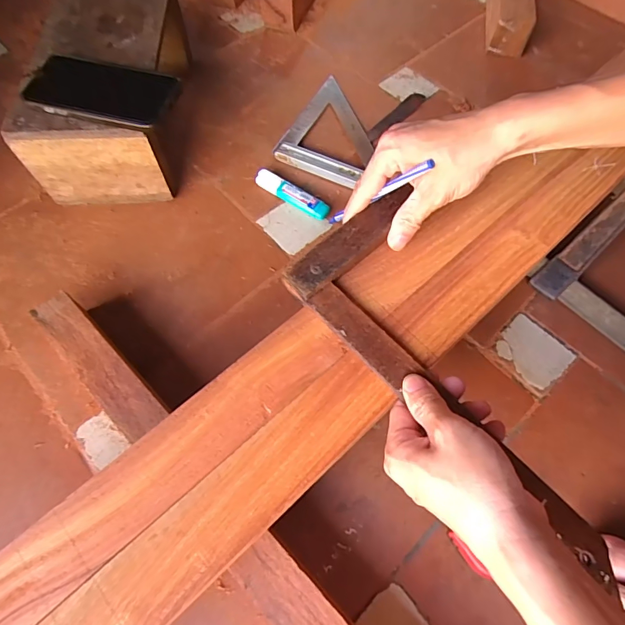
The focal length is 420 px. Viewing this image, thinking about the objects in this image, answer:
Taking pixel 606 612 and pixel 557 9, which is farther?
pixel 557 9

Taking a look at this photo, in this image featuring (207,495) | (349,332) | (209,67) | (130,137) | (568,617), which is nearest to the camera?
(568,617)

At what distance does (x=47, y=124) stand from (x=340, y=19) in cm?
52.9

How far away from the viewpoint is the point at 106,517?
29.1 centimetres

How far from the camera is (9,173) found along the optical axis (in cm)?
55.4

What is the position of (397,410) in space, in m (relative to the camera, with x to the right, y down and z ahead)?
(0.065, 0.075, 0.321)

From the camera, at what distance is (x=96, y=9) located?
52.1cm

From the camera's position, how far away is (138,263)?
1.654 feet

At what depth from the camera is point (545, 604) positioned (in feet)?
0.666

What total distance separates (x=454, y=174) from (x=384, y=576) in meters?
0.346

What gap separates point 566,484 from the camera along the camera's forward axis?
0.398 meters

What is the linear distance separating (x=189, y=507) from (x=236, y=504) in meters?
0.033

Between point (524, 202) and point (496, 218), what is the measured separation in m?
0.038

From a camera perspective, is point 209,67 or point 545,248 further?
point 209,67

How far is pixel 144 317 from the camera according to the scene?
0.474 metres

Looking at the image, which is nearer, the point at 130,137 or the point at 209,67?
the point at 130,137

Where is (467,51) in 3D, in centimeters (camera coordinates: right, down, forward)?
(25.6, -43.1, 69.2)

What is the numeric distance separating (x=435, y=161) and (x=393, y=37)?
0.515 meters

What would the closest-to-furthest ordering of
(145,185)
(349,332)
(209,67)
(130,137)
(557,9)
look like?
(349,332)
(130,137)
(145,185)
(209,67)
(557,9)

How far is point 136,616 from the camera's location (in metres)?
0.267

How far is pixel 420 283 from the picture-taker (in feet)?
1.228

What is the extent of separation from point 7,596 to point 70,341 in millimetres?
209

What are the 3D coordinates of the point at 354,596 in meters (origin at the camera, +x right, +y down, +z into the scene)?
(0.037, 0.244, 0.360)
